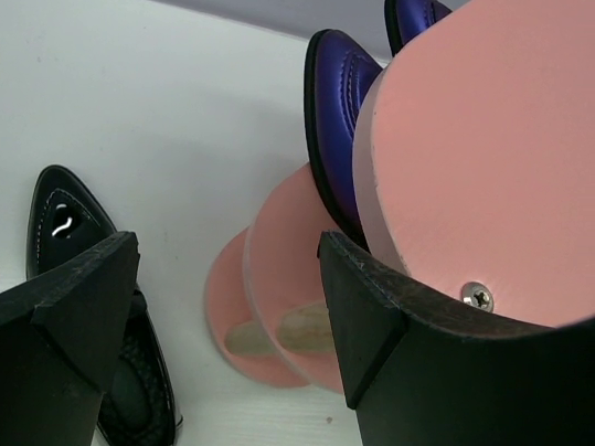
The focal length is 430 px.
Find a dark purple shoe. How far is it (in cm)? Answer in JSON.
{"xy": [341, 70], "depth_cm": 32.1}
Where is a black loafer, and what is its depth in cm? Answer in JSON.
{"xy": [68, 223], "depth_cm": 42.5}
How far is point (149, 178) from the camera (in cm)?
50.4
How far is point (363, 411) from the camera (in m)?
0.10
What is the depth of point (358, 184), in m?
0.17
